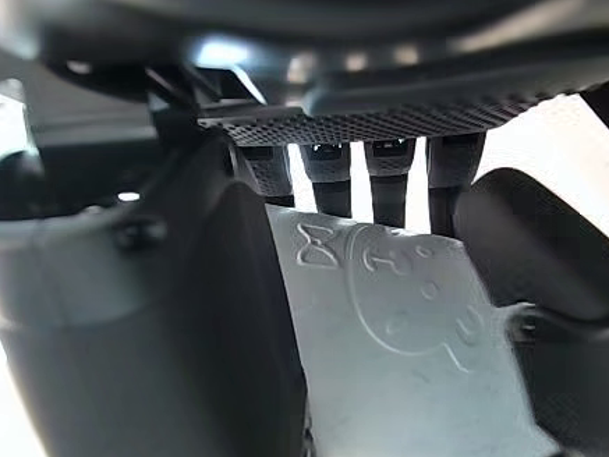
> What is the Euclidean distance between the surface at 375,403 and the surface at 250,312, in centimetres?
4.9 centimetres
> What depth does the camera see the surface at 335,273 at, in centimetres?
10.1 centimetres
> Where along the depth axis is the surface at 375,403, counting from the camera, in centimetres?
9.3 centimetres
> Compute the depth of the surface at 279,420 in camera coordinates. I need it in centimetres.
6.4 centimetres
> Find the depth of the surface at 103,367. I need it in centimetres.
5.1 centimetres
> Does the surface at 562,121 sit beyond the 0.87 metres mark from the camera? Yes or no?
No
